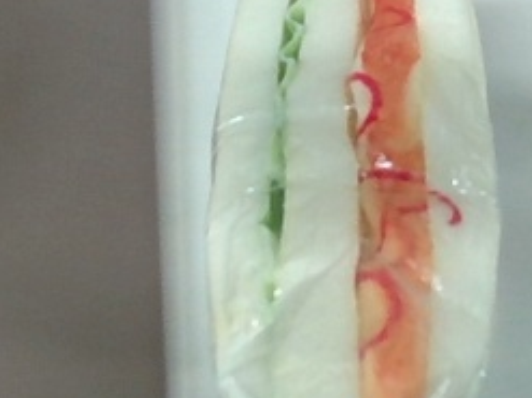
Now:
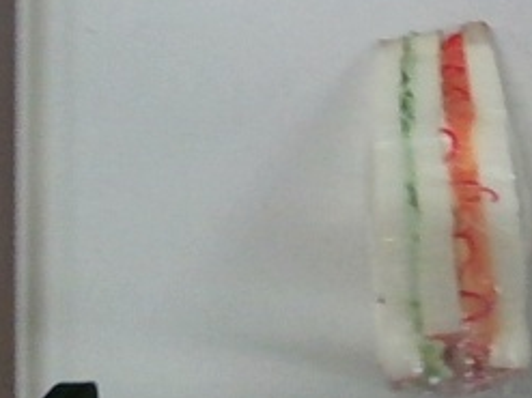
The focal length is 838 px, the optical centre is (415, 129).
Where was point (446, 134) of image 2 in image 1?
moved
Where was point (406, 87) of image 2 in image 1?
moved
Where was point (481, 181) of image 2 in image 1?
moved
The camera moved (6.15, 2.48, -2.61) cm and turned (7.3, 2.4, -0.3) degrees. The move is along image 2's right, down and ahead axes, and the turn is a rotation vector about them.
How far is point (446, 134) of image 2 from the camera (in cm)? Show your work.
Same point in image 1: it moved, so can't triangulate
Depth ≈ 29.7 cm
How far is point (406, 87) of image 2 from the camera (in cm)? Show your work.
Same point in image 1: it moved, so can't triangulate
Depth ≈ 31.8 cm
